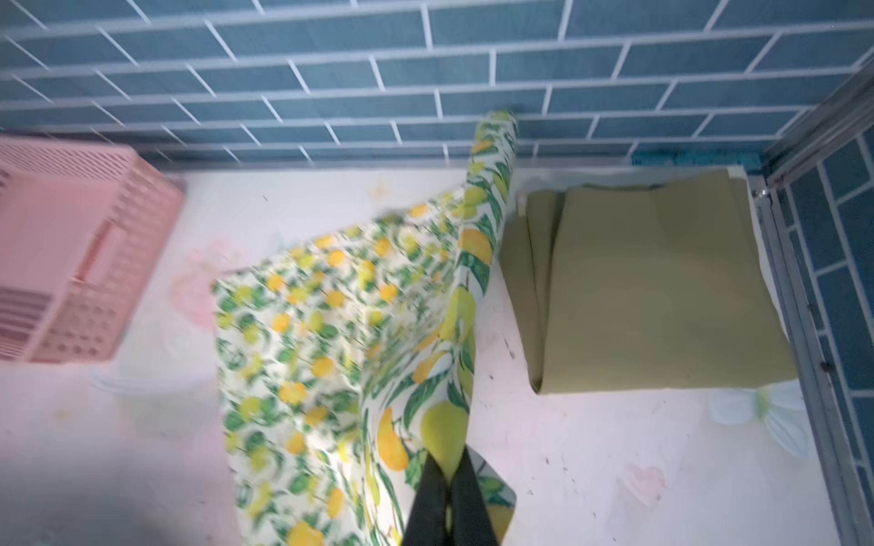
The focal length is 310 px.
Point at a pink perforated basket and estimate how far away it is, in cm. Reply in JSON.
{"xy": [89, 207], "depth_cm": 46.9}
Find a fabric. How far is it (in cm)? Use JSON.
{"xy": [638, 283], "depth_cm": 29.7}
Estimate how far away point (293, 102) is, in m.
0.38
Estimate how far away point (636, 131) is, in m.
0.38
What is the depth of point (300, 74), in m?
0.35
